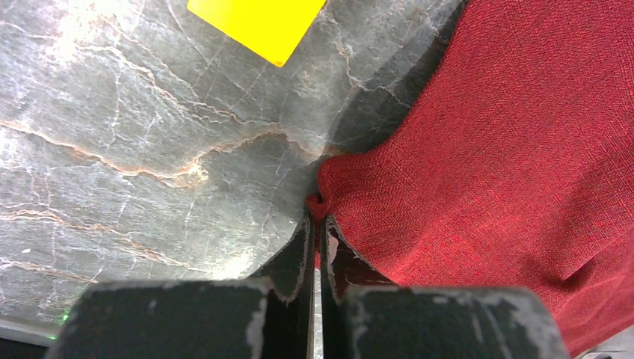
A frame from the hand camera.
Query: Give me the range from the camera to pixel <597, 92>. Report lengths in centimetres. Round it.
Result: 14 cm
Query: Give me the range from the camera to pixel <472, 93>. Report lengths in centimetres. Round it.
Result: 13 cm
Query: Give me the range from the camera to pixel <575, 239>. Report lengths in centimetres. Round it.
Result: 19 cm
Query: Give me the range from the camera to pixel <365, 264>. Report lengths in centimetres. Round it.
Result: 9 cm
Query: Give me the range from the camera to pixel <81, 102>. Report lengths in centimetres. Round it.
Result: 10 cm
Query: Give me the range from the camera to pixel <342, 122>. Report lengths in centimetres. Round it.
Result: 12 cm
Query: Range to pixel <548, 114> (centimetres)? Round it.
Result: 14 cm
